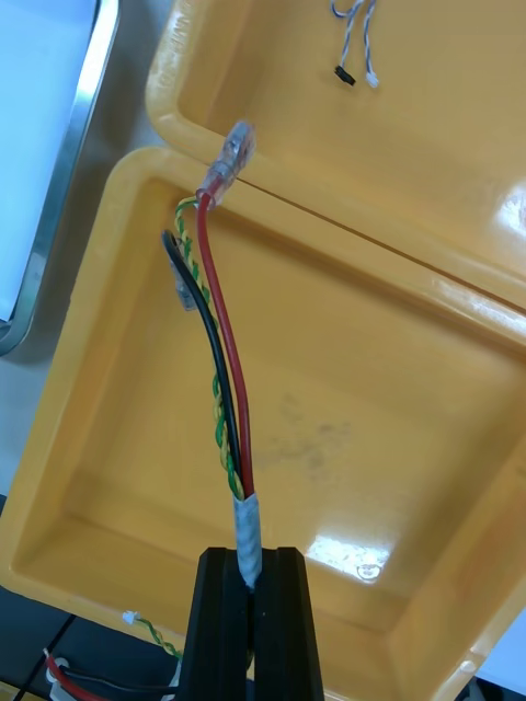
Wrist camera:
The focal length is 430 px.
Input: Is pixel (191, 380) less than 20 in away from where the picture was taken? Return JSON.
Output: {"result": true}
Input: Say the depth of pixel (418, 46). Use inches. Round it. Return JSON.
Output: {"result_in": 10}
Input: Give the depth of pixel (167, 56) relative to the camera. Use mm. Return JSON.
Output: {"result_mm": 204}
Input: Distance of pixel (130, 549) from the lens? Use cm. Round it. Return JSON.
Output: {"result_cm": 35}
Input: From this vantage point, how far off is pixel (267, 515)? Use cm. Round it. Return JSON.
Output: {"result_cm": 35}
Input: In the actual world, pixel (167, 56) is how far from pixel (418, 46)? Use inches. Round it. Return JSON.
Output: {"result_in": 6}
